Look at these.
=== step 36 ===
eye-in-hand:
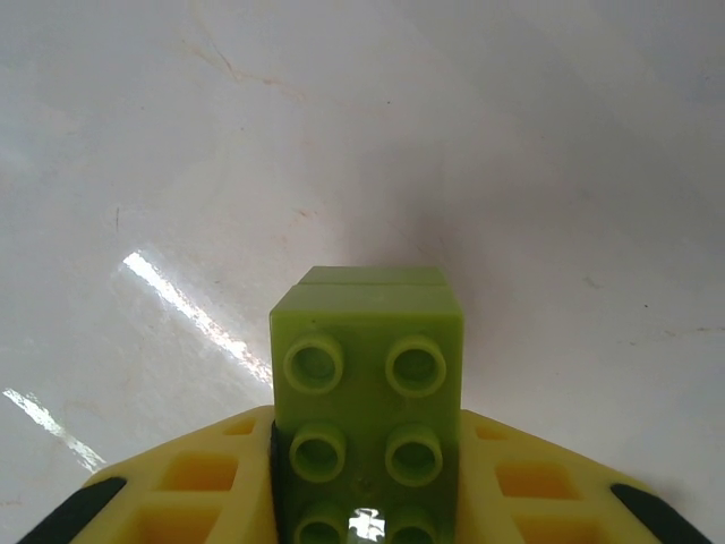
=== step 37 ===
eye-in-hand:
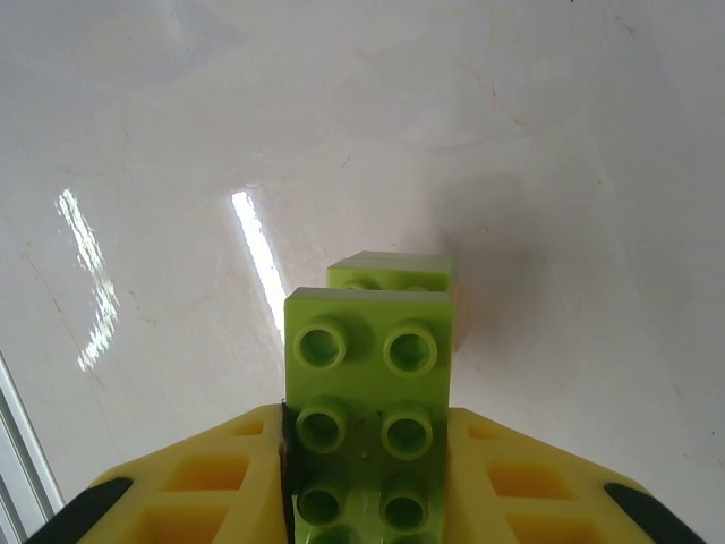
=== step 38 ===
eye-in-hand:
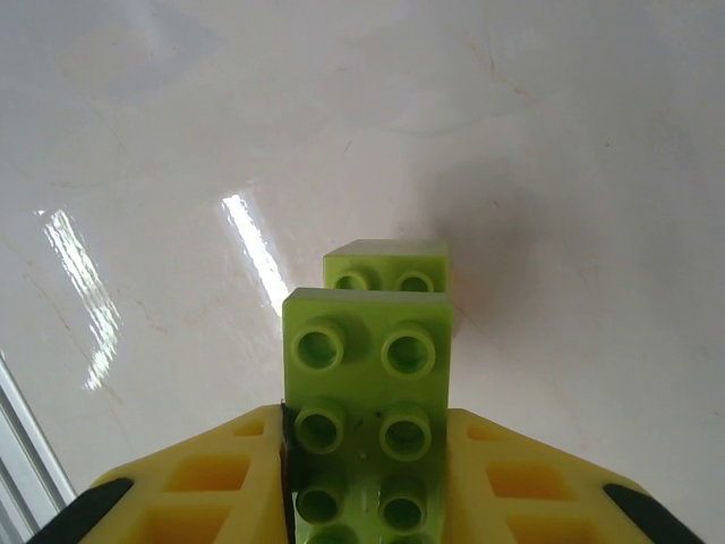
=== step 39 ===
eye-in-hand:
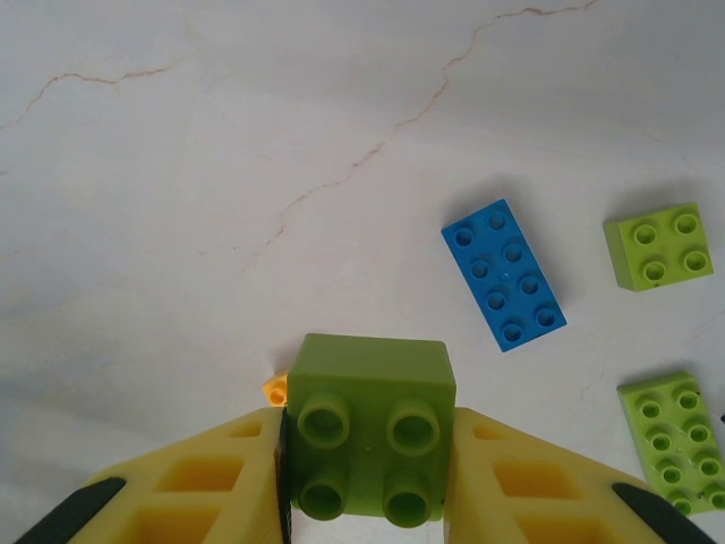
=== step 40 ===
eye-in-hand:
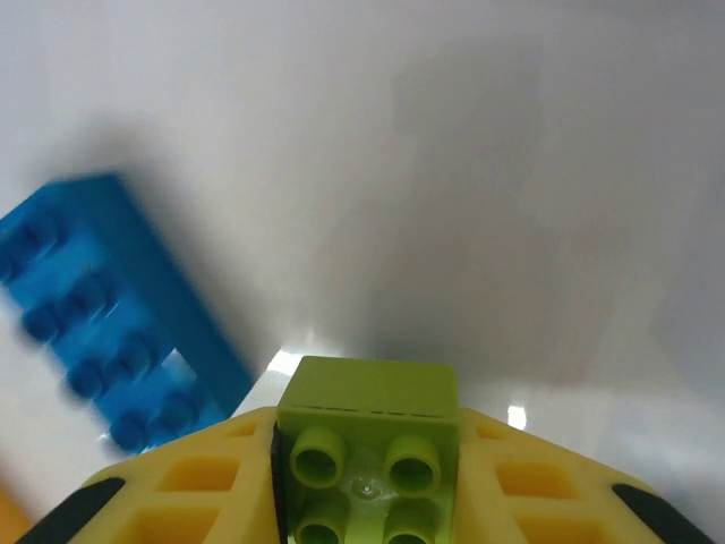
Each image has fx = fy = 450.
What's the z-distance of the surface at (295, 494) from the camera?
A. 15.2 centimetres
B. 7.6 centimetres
B
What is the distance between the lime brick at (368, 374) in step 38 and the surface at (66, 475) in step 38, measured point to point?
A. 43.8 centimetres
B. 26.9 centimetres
B
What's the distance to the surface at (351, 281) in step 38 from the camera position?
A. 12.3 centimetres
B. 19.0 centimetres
A
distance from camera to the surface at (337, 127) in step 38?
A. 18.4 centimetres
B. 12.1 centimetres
A
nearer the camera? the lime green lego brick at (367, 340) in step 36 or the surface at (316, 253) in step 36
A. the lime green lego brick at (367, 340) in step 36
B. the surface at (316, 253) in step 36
A
